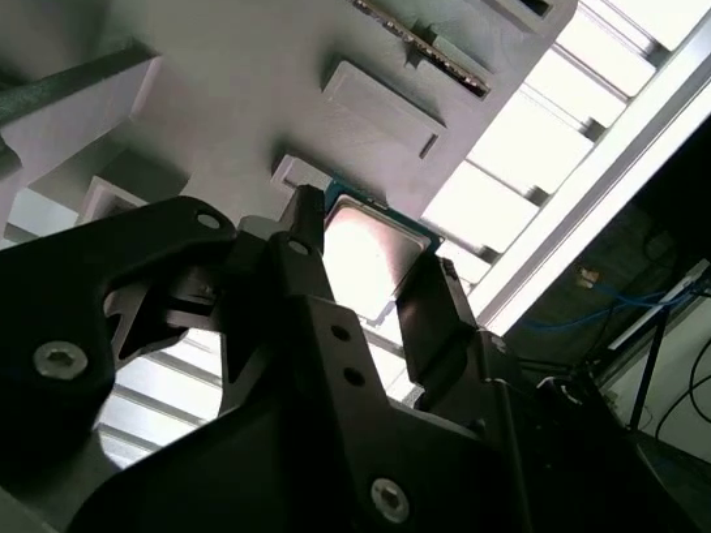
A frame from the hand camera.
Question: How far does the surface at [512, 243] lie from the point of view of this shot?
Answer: I'd say 0.283 metres.

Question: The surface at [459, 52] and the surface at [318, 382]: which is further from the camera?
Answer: The farther one is the surface at [459, 52].

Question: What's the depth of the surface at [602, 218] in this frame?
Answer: Its depth is about 0.277 metres.

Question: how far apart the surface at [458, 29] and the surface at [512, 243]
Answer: Looks like 0.114 metres.

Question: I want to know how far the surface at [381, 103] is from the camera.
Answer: The depth is 0.229 metres.

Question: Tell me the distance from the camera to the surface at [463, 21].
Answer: 0.222 metres, roughly.

